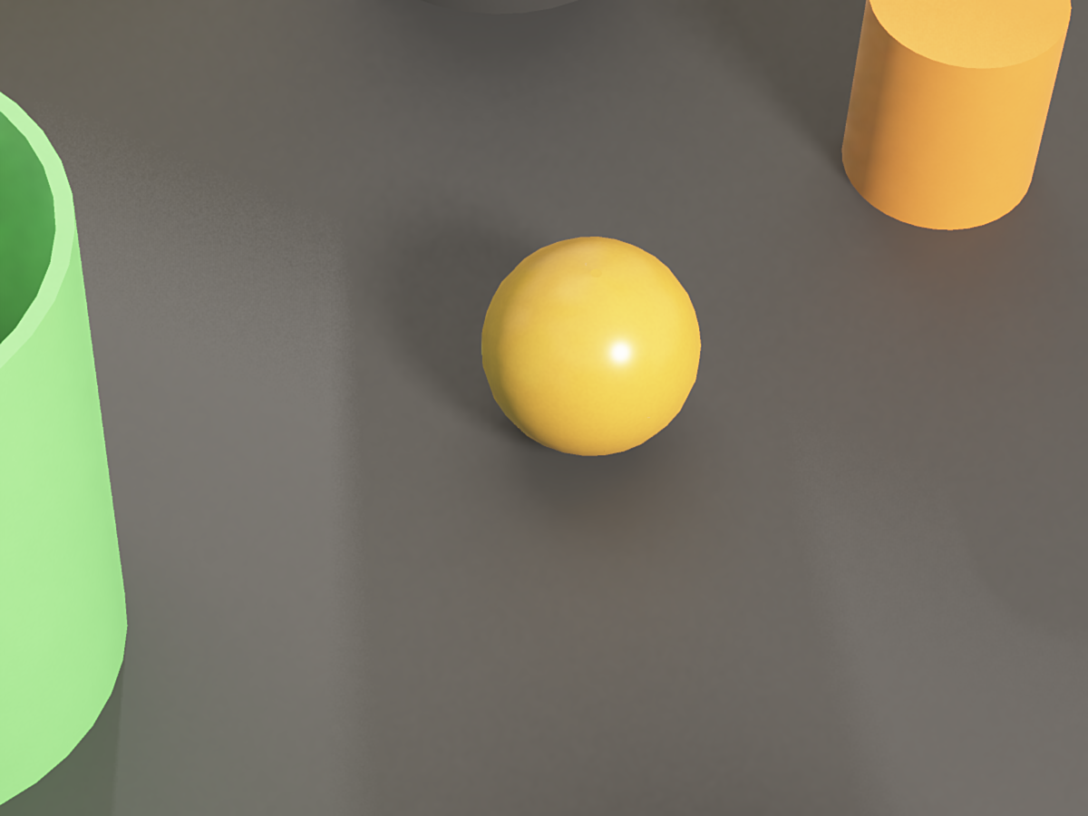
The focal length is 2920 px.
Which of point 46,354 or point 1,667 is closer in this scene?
point 46,354

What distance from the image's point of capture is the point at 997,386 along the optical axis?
0.60 meters

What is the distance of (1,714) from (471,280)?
152 mm

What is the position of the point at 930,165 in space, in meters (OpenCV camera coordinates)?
(0.081, -0.051, 0.609)

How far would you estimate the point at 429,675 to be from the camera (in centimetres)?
54.7

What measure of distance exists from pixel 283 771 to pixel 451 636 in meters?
0.04

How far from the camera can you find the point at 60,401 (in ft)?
1.55

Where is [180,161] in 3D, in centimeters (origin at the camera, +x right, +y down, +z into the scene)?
(-7.8, -5.3, 62.8)

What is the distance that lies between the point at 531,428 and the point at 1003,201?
126mm

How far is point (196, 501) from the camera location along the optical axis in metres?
0.57

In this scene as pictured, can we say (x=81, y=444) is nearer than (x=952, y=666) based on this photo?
Yes

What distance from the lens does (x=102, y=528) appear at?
0.51m

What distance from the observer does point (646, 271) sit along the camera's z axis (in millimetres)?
559

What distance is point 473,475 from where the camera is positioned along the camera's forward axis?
577 mm

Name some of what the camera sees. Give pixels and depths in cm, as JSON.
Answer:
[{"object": "cylinder", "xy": [951, 106], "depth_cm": 59.5}]

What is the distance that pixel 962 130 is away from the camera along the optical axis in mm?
600

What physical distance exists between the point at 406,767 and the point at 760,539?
3.39 inches

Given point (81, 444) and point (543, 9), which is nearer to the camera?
point (81, 444)
